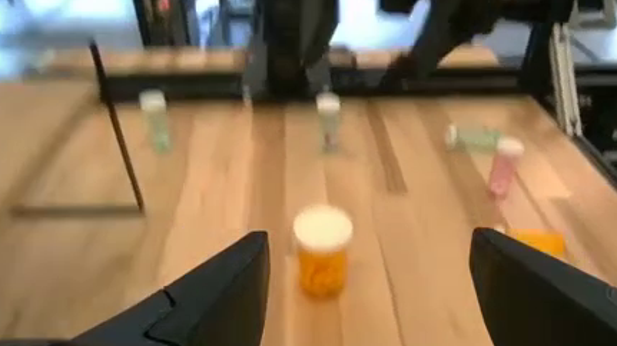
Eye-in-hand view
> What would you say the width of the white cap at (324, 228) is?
4.5 cm
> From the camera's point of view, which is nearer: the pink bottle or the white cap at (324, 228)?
The white cap
